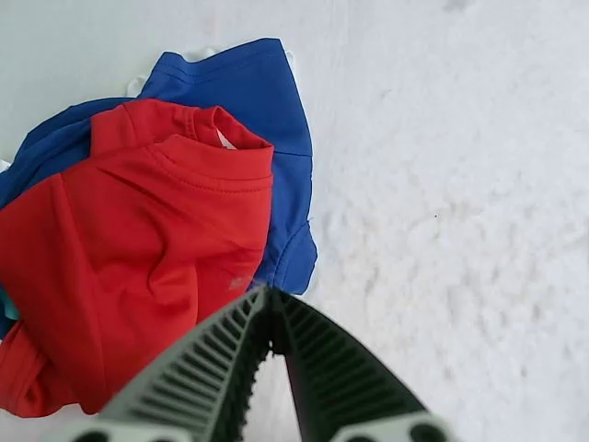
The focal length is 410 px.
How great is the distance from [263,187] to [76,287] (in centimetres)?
12.3

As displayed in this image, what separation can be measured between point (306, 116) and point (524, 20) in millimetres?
182

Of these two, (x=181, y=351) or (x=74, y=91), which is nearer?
(x=181, y=351)

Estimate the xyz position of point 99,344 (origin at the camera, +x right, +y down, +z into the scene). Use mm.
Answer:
(-113, 71, 241)

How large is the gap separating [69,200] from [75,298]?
2.21 inches

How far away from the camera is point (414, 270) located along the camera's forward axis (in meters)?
0.302

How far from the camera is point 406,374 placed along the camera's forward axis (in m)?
0.294

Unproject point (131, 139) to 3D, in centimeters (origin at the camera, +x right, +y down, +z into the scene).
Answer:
(-10.3, -5.1, 26.1)

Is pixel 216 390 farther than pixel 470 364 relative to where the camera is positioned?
No

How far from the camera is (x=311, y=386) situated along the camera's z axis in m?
0.092

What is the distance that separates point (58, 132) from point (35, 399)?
0.190 metres

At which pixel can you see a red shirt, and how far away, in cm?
[130,250], 24.9 cm

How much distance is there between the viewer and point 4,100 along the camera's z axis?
0.359 m

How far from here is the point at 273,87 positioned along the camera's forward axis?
30.6cm

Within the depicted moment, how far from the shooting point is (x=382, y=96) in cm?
32.3

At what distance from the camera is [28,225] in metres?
0.237

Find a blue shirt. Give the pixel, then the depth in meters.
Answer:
(249, 92), 0.306 meters

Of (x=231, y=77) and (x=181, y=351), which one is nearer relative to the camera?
(x=181, y=351)

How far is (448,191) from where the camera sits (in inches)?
12.11
